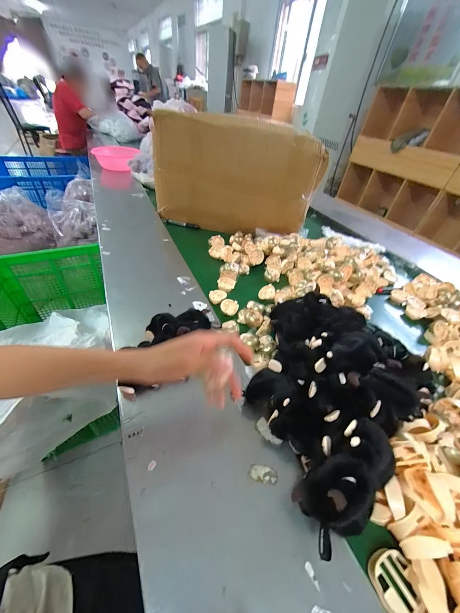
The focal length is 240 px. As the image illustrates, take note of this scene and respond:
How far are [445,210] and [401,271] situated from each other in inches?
64.76

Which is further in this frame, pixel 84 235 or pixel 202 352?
pixel 84 235

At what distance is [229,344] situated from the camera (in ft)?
1.069

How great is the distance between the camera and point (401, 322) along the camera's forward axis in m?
0.698

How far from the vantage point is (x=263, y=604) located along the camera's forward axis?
0.261 meters

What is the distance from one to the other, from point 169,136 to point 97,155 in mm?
776

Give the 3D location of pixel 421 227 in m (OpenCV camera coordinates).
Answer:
(1.744, -0.720, 2.148)

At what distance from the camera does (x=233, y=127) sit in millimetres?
756

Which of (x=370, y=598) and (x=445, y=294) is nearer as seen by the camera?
(x=370, y=598)

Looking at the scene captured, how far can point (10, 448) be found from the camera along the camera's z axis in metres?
0.555

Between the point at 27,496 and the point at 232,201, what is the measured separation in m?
1.265

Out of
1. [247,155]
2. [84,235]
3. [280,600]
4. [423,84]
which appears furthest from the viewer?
[423,84]

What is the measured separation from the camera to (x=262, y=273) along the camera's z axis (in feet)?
2.453

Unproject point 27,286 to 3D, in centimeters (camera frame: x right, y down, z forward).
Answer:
(-92.5, -9.0, 107.6)

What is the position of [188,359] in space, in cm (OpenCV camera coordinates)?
(-5.2, 6.7, 29.5)

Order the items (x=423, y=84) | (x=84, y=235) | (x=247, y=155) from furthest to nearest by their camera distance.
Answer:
(x=423, y=84)
(x=84, y=235)
(x=247, y=155)

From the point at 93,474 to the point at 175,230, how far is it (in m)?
0.994

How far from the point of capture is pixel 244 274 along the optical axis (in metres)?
0.769

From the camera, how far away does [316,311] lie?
0.526 metres

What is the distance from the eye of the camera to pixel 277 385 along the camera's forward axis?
406mm

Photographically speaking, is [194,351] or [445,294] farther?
[445,294]

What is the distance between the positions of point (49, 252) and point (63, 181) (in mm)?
1142

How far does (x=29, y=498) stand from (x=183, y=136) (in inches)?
51.30
